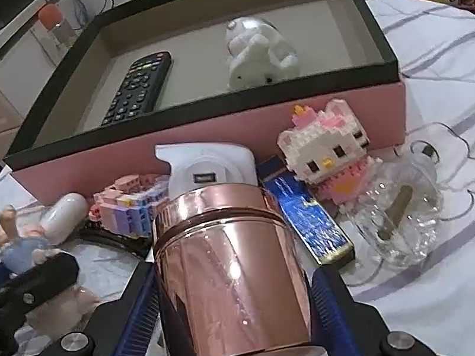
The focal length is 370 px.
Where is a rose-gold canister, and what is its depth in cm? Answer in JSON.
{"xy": [233, 286], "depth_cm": 8.8}
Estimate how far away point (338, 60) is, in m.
0.27
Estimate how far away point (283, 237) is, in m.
0.10
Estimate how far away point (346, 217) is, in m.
0.19
